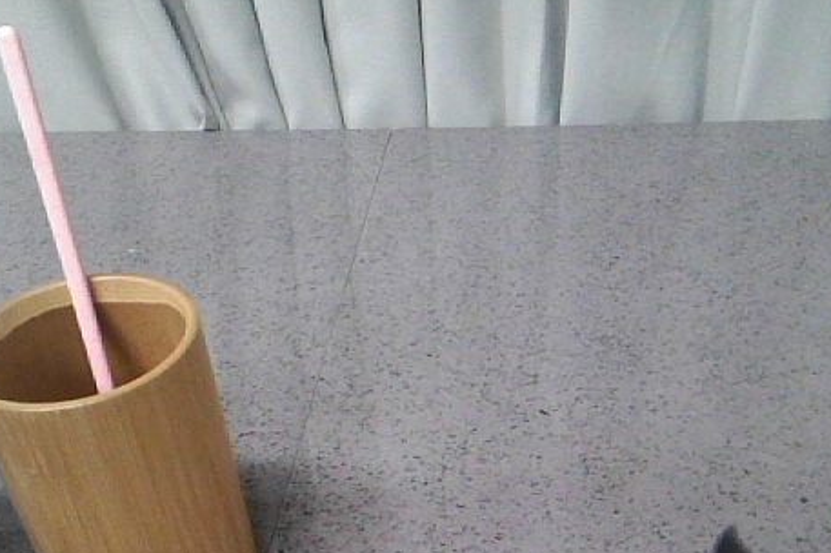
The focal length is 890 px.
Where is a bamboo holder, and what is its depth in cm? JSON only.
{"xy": [119, 477], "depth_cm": 30.0}
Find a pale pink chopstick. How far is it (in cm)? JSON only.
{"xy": [10, 46], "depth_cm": 30.8}
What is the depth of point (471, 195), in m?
0.65
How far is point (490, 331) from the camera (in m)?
0.52
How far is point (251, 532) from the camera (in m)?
0.38
